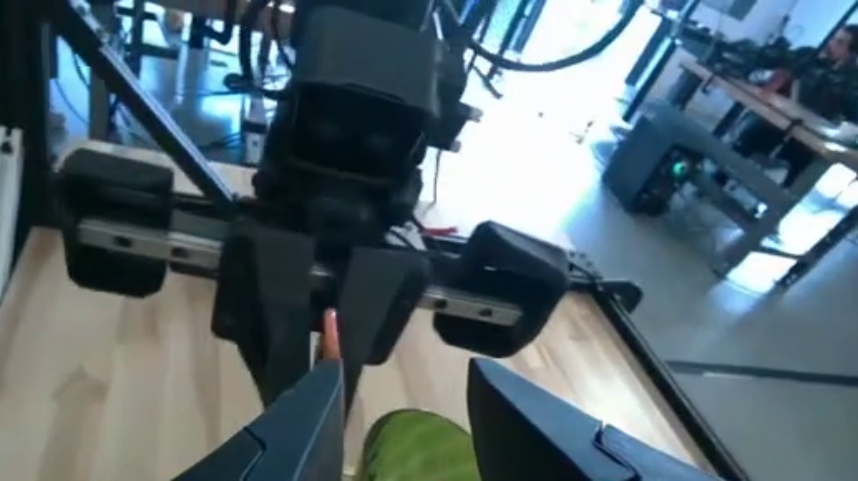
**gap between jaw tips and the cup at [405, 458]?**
~277 mm.

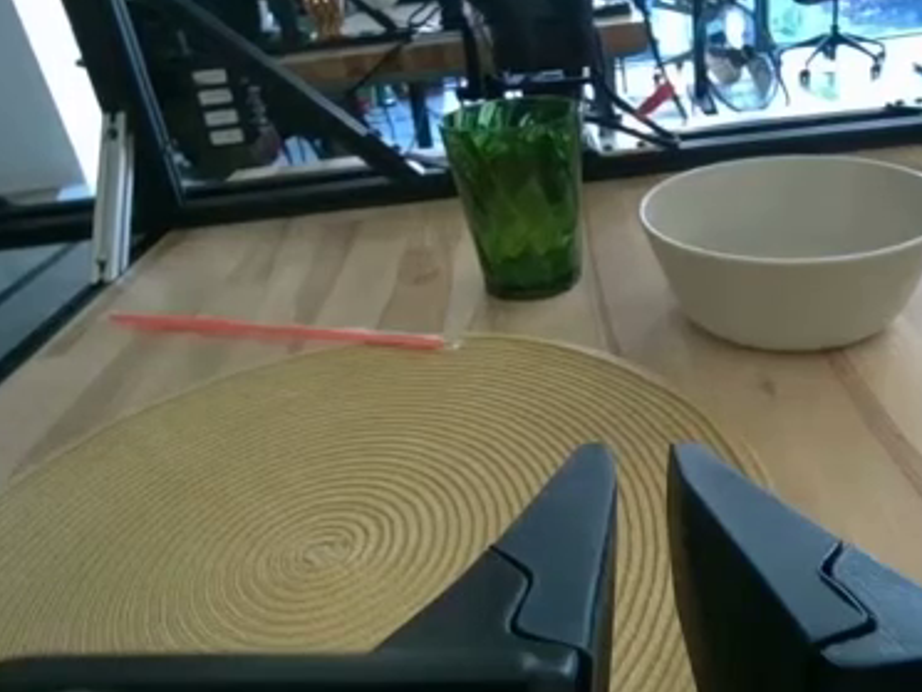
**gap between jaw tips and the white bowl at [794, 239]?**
~432 mm.

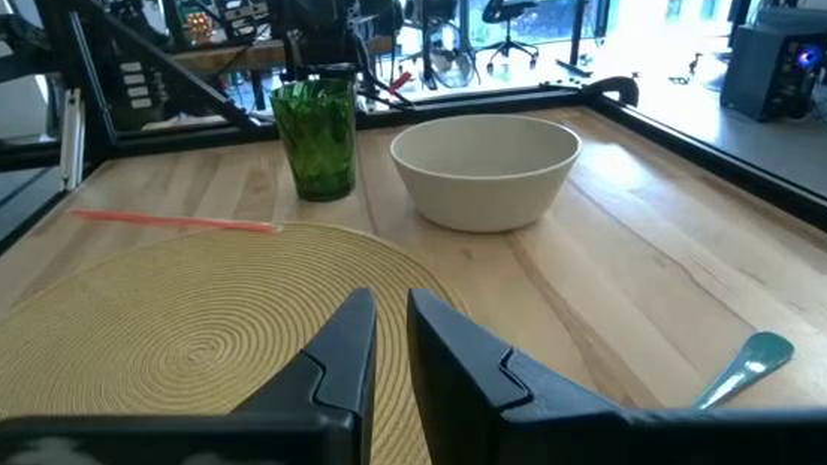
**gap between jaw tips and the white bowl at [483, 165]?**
~432 mm.

